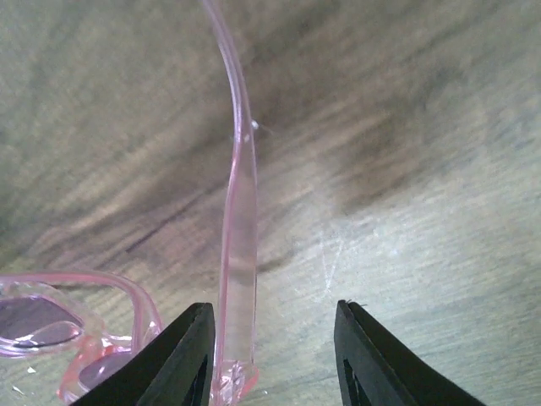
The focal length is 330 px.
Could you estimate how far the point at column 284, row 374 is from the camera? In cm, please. 16.2
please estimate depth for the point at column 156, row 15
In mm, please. 109
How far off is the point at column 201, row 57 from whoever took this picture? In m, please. 0.110
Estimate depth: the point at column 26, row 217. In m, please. 0.166
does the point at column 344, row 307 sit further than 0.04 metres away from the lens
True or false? true
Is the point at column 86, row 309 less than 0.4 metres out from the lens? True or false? true
